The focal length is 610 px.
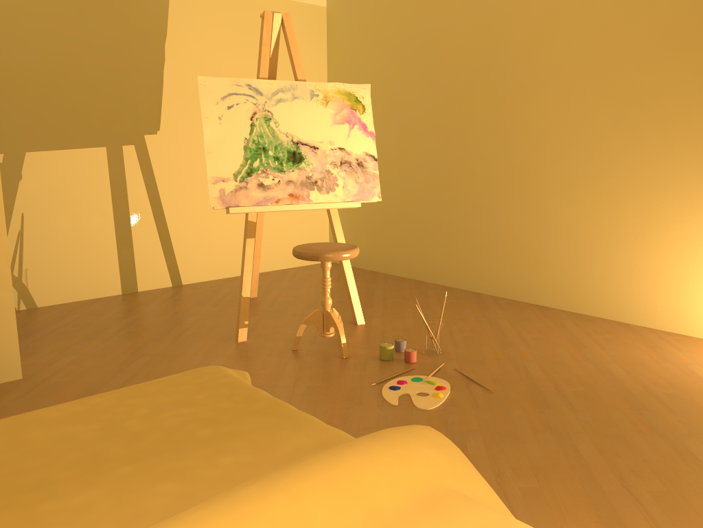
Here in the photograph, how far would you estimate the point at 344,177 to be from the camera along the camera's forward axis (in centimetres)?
363

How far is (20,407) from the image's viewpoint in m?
2.52

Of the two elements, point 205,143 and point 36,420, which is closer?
point 36,420

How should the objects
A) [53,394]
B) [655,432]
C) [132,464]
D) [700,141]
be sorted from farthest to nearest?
[700,141] → [53,394] → [655,432] → [132,464]

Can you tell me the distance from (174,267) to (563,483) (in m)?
3.59

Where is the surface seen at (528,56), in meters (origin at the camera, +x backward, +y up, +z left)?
(-3.99, 1.36, -1.16)

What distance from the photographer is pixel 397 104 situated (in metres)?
4.92

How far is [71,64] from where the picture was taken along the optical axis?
4097 millimetres

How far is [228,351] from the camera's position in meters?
3.22

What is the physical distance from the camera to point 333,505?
3.34 feet

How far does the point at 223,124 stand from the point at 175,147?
149cm

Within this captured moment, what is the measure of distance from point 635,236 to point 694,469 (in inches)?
74.5

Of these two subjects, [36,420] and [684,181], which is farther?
[684,181]

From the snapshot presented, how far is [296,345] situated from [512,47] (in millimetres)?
2466

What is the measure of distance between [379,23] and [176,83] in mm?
1700

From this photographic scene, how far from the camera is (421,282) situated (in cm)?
490

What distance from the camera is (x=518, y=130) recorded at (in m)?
4.11

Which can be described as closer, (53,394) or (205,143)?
(53,394)

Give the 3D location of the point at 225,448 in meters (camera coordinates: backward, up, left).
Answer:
(-1.27, -0.39, 0.26)

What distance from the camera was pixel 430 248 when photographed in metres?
4.84

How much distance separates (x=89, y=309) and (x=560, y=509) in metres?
3.35

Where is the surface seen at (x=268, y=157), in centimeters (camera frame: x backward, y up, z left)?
(-342, 60, 47)

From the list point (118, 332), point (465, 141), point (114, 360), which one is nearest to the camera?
point (114, 360)
